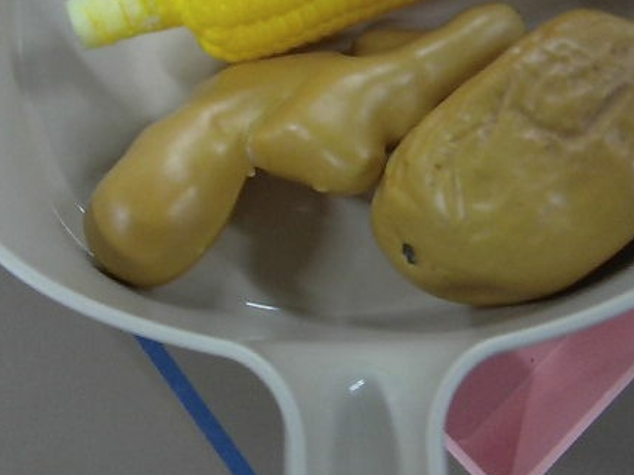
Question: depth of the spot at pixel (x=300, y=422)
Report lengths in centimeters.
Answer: 12.7 cm.

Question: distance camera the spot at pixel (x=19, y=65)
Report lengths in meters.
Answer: 0.198 m.

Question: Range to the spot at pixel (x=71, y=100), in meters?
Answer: 0.197 m.

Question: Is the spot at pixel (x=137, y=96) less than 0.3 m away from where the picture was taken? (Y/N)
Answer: Y.

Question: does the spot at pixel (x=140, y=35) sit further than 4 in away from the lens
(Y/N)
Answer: Y.

